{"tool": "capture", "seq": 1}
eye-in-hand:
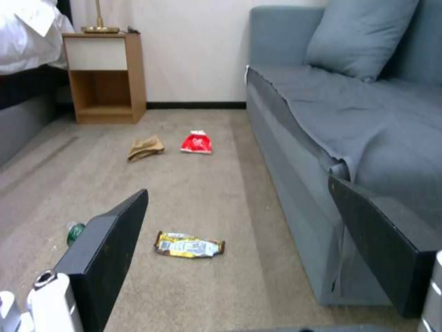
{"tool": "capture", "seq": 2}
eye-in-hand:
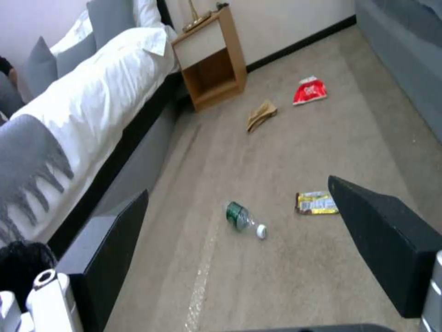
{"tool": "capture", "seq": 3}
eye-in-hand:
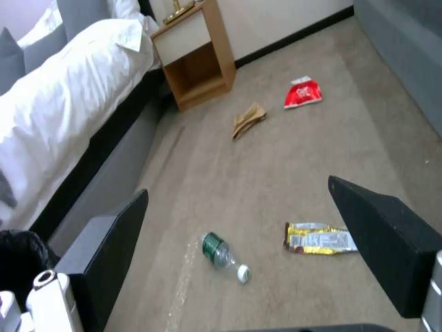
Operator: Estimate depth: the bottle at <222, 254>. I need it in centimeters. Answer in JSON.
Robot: {"result_cm": 63.4}
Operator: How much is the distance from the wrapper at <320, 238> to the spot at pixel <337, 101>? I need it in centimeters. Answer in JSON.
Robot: {"result_cm": 53.8}
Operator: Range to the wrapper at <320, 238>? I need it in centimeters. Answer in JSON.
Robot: {"result_cm": 57.6}
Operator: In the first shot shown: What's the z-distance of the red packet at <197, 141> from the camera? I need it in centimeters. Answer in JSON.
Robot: {"result_cm": 120.3}
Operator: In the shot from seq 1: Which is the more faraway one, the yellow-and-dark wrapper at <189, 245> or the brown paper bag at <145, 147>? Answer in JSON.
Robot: {"result": "brown paper bag"}
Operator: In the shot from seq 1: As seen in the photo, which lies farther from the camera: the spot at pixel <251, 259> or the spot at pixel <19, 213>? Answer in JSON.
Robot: {"result": "spot at pixel <19, 213>"}
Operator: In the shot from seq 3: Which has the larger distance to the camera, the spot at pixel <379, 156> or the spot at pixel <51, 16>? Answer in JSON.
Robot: {"result": "spot at pixel <51, 16>"}
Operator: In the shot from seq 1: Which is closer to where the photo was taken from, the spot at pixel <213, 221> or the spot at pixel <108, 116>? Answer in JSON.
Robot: {"result": "spot at pixel <213, 221>"}
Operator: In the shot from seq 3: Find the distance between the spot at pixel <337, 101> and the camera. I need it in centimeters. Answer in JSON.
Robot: {"result_cm": 93.2}
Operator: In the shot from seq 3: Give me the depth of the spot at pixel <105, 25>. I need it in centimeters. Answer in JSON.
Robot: {"result_cm": 124.3}
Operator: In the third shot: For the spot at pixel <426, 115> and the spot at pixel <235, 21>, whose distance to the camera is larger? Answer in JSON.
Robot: {"result": "spot at pixel <235, 21>"}
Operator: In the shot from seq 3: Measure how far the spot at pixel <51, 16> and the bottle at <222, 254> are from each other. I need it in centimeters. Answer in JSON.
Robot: {"result_cm": 193.7}
